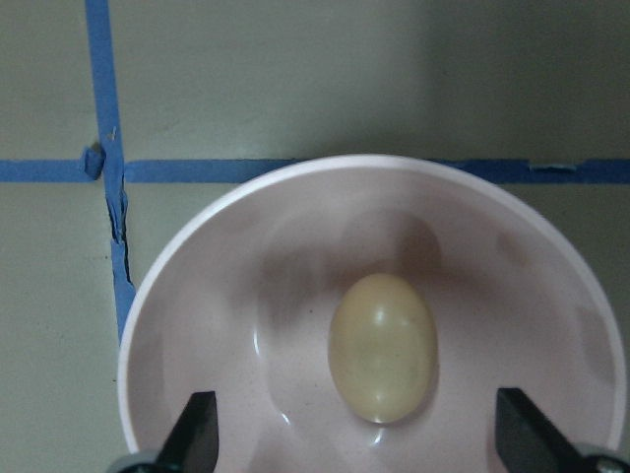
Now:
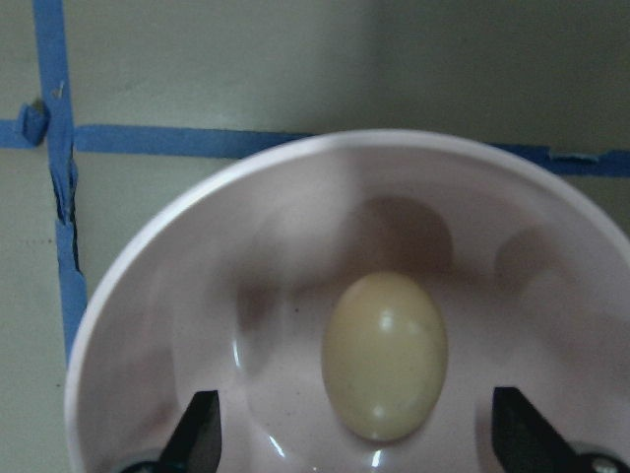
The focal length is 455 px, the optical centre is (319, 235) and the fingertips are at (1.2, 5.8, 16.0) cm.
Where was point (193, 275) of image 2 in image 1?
[217, 279]
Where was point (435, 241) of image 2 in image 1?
[425, 247]
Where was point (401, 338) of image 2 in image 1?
[392, 330]
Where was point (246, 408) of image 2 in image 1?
[268, 396]
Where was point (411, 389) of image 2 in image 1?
[402, 375]
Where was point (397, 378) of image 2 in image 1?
[391, 365]
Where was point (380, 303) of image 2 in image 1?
[375, 300]
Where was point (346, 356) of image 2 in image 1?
[347, 347]
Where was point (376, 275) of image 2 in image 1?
[373, 276]
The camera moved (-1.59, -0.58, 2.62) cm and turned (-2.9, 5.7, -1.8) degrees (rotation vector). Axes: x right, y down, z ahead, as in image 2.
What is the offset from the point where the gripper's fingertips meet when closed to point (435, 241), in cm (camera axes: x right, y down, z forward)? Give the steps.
In image 1: (425, 247)
Lens distortion: small
With the camera's turn undone = (425, 247) rotated by (2.9, -5.7, 1.8) degrees = (378, 227)
Shift in x = 378 - 435 = -57 px
Pixels from centre = 378 - 319 = 59 px
Depth = (focal length * move right - pixels from centre * move ahead) / shift = (455 * (-1.59) - 59 * 2.62) / (-57) = (-723.45 - 154.58) / (-57) = -878.03 / (-57) = 15.4 cm
Right of the camera = (x - centre x) * depth / focal length = (435 - 319) * 15.4 / 455 = 3.9 cm
Down from the camera = (y - centre y) * depth / focal length = (241 - 235) * 15.4 / 455 = 0.2 cm
From the fingertips = (right, down, depth) - fingertips = (3.9, 0.2, 15.4) - (1.2, 5.8, 16.0) = (2.7, -5.6, -0.6) cm
Between the fingers? no
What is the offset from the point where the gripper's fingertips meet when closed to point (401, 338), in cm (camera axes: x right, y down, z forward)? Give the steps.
In image 1: (392, 330)
Lens distortion: small
With the camera's turn undone = (392, 330) rotated by (2.9, -5.7, 1.8) degrees = (343, 307)
Shift in x = 343 - 401 = -58 px
Pixels from centre = 343 - 319 = 24 px
Depth = (focal length * move right - pixels from centre * move ahead) / shift = (455 * (-1.59) - 24 * 2.62) / (-58) = (-723.45 - 62.88) / (-58) = -786.33 / (-58) = 13.6 cm
Right of the camera = (x - centre x) * depth / focal length = (401 - 319) * 13.6 / 455 = 2.5 cm
Down from the camera = (y - centre y) * depth / focal length = (338 - 235) * 13.6 / 455 = 3.1 cm
From the fingertips = (right, down, depth) - fingertips = (2.5, 3.1, 13.6) - (1.2, 5.8, 16.0) = (1.3, -2.7, -2.4) cm
Between the fingers? no
